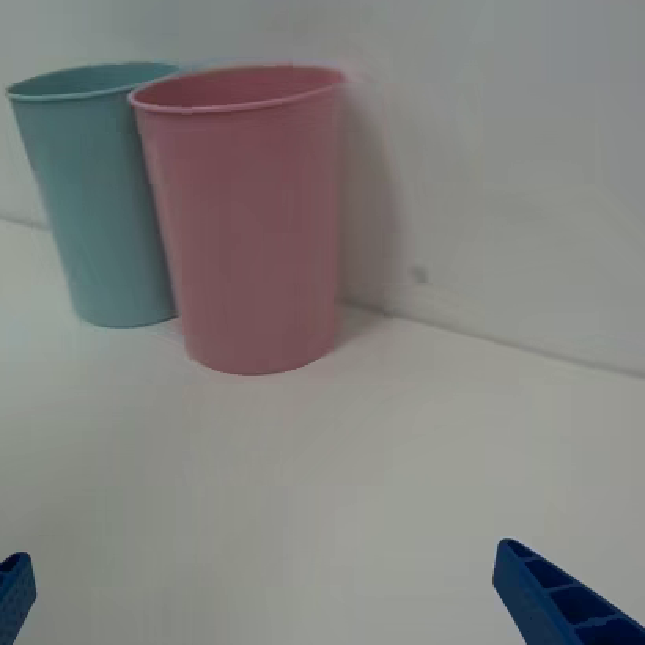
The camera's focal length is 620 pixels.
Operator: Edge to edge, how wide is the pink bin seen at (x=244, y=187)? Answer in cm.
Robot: 14.2
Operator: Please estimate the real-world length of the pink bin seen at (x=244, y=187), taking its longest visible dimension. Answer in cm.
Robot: 26.6
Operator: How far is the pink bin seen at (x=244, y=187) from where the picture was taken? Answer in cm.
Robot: 44.5
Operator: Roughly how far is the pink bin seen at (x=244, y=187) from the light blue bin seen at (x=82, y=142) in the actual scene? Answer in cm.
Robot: 17.0
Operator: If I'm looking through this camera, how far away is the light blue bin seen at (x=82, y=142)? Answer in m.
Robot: 0.520
